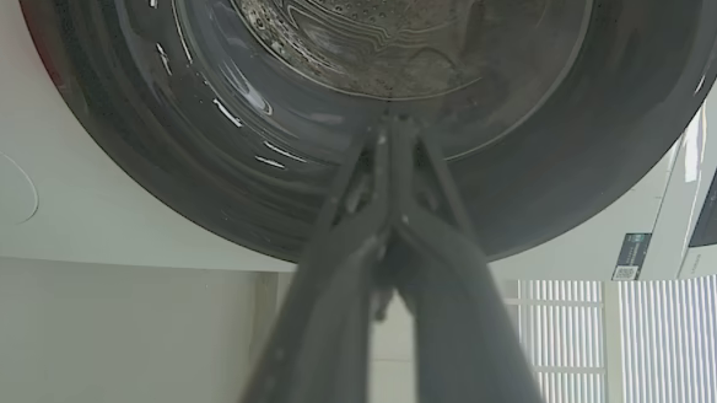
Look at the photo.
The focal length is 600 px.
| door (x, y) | 114,80 |
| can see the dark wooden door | No. |
